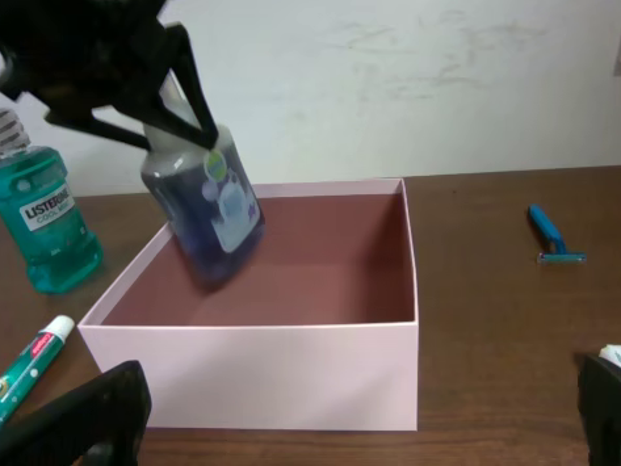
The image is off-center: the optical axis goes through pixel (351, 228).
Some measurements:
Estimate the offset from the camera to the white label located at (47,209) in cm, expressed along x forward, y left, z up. (40.2, 29.0, 1.8)
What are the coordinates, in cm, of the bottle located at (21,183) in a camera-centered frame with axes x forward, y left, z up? (38.2, 29.9, 4.1)
